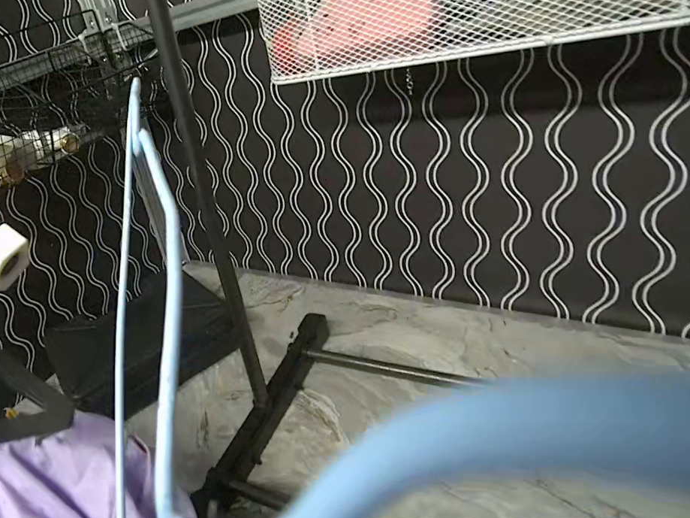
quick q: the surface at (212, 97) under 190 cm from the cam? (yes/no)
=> Yes.
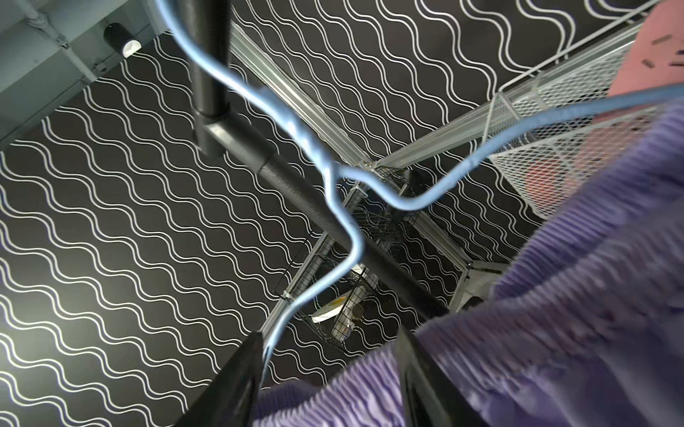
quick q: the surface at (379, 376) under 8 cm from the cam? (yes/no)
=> No.
